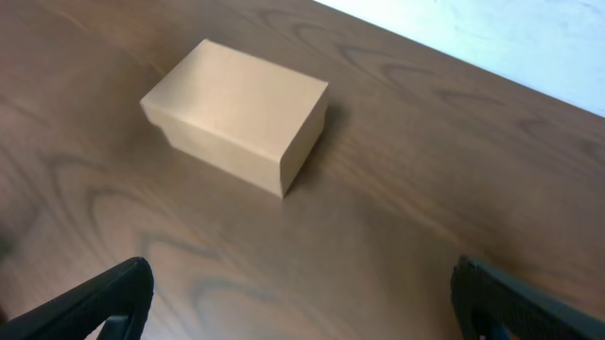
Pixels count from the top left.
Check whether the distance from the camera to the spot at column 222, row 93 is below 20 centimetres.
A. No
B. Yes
A
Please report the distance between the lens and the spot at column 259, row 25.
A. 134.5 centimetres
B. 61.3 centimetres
B
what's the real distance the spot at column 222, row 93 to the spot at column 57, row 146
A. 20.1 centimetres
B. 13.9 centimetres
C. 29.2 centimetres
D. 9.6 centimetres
C
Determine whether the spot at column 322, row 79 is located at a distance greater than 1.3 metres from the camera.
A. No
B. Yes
A
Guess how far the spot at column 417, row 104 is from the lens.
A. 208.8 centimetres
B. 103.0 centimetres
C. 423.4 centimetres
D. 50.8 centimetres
D
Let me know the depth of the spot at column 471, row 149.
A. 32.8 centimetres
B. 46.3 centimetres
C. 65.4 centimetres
B
